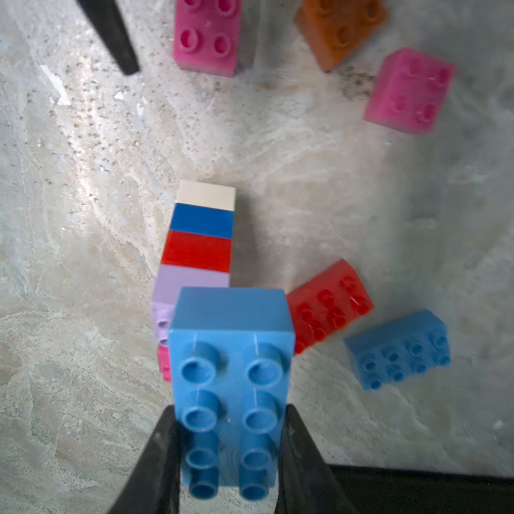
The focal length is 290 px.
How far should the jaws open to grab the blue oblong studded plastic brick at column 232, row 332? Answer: 3.1 cm
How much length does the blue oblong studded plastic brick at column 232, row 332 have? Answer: 6.0 cm
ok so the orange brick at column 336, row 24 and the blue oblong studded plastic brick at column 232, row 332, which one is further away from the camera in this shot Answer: the orange brick
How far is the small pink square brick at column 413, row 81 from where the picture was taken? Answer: 14.4 cm
